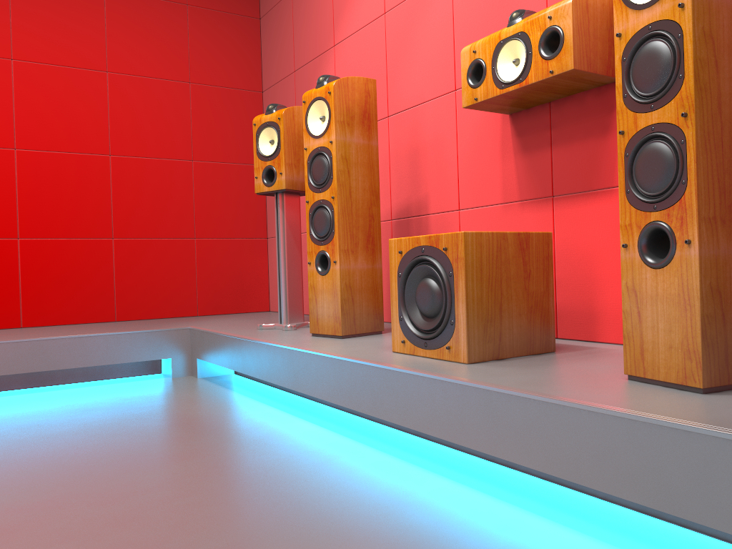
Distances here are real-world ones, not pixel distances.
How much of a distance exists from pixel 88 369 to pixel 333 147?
1.74 meters

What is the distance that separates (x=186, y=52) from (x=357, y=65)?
1.39m

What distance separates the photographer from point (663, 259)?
131 centimetres

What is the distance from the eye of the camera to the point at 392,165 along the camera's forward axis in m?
3.05

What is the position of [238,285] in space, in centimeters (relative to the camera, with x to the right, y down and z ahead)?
(-85, 7, 423)

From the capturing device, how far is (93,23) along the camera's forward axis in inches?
148

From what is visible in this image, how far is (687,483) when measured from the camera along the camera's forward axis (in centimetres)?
101

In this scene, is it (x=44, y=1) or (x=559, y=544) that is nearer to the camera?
(x=559, y=544)

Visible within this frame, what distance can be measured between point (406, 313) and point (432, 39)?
1.42 meters

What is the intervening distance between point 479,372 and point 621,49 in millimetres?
812

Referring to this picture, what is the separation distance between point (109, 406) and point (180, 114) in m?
2.16

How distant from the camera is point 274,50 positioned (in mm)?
4146

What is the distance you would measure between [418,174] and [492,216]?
53cm

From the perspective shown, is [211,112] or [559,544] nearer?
[559,544]

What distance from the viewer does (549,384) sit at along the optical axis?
1.39 meters

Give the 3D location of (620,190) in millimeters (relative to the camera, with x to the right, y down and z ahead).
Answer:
(567, -187, 1411)

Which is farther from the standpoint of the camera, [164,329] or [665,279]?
[164,329]

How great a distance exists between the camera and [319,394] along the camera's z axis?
206 cm

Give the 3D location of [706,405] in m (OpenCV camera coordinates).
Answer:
(0.61, 0.24, 1.14)

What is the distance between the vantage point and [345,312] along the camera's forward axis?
2463mm

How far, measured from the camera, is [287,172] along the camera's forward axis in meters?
2.89

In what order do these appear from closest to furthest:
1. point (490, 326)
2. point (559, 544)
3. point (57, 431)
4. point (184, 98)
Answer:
point (559, 544) → point (490, 326) → point (57, 431) → point (184, 98)

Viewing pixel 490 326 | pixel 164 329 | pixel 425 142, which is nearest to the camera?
pixel 490 326
